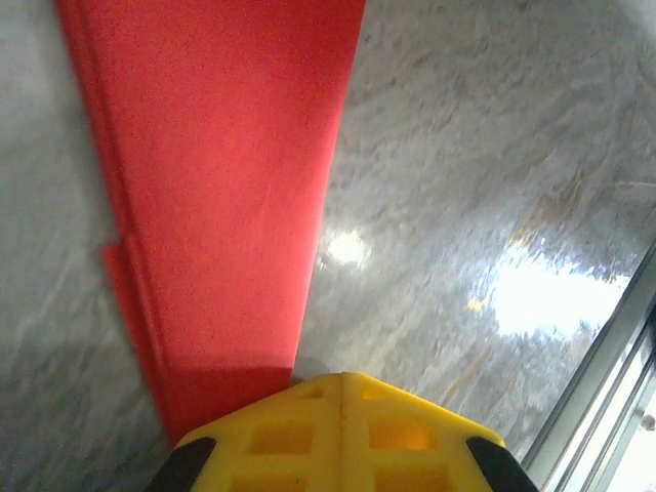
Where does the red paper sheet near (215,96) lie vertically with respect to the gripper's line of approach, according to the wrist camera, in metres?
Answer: A correction of 0.065 m up.
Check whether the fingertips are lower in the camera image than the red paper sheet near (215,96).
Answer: Yes.
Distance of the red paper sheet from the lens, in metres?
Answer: Close to 0.068 m.
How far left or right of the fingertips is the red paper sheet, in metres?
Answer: That's 0.021 m to the left.
